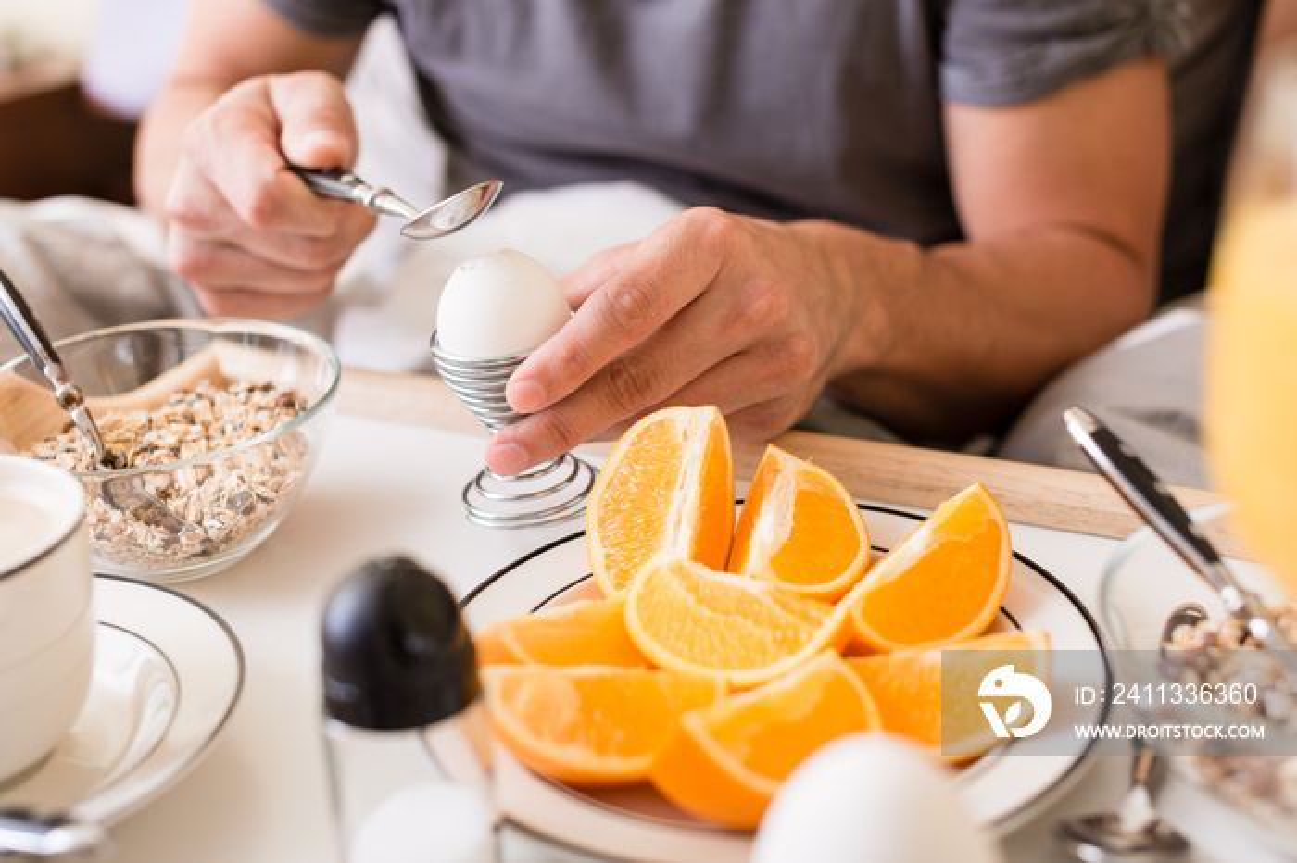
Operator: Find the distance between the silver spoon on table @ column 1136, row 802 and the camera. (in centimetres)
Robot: 46.6 cm
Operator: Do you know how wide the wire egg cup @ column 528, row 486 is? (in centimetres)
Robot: 4.0 cm
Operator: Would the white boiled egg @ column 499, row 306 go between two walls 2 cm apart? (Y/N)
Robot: N
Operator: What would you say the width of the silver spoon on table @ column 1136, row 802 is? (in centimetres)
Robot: 3.3 cm
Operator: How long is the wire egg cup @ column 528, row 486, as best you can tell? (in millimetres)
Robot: 79 mm
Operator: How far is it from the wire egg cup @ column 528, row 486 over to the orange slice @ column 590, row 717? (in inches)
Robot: 7.2 in
